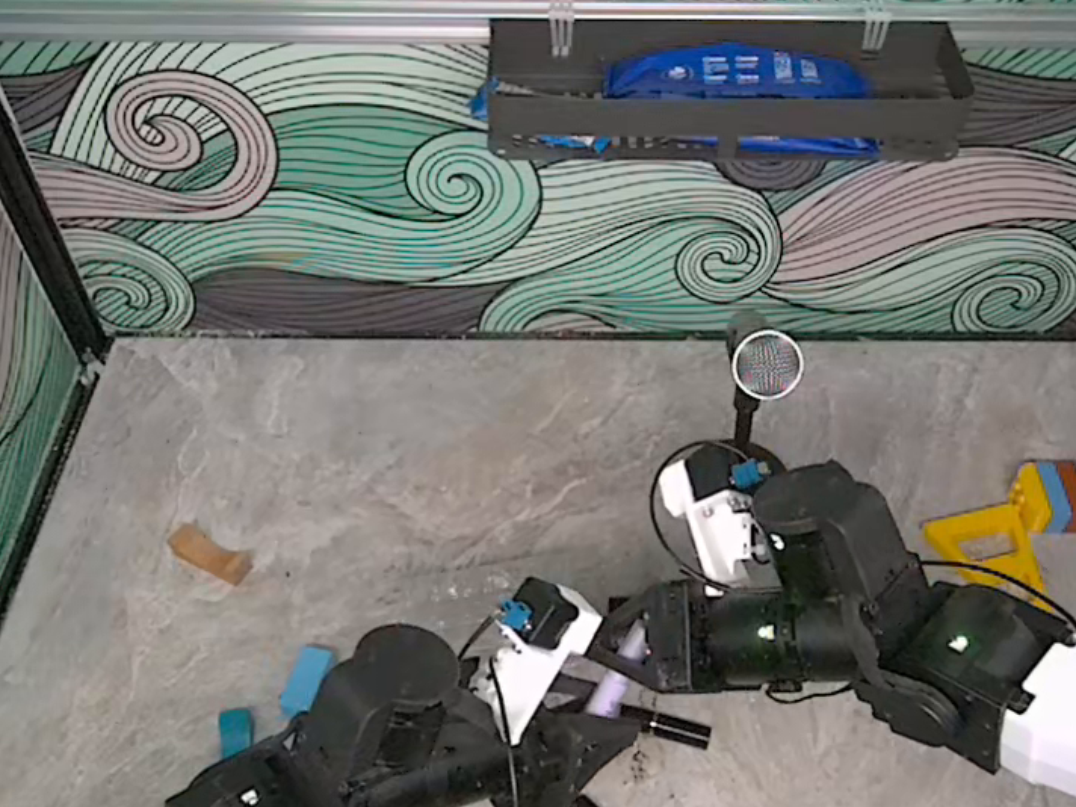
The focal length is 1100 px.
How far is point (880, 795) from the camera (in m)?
0.896
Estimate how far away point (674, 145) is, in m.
0.930
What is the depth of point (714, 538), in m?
0.685
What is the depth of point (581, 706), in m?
0.715
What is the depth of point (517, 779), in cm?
64.9
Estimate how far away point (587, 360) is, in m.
1.229
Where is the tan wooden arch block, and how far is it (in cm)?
(188, 541), 105.3 cm
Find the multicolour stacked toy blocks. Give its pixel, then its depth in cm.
(1075, 497), 105.9 cm
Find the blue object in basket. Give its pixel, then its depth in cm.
(686, 73), 94.5 cm
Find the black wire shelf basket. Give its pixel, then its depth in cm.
(562, 89), 94.1 cm
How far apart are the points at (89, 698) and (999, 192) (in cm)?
100.5
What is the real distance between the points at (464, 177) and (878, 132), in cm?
42.5
